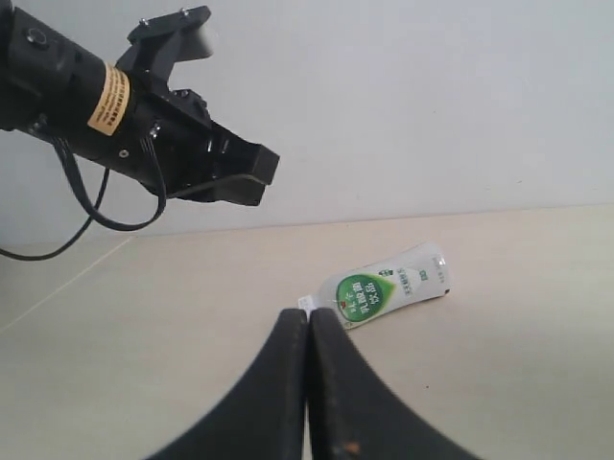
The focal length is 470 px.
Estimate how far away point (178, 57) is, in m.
0.342
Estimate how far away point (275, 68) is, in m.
0.731
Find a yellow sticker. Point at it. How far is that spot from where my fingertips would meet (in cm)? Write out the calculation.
Where the fingertips would meet: pixel (303, 337), depth ~ 12.0 cm
Yellow sticker: pixel (108, 99), depth ~ 29.7 cm
Ahead = object depth - fingertip depth = 29.7 - 12.0 = 17.7 cm
Right of the fingertips ~ -12.2 cm
Down from the fingertips ~ -10.2 cm
Total distance = sqrt(ahead**2 + right**2 + down**2) = sqrt(17.7**2 + (-12.2)**2 + (-10.2)**2) = 23.8 cm
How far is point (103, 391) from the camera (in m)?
0.595
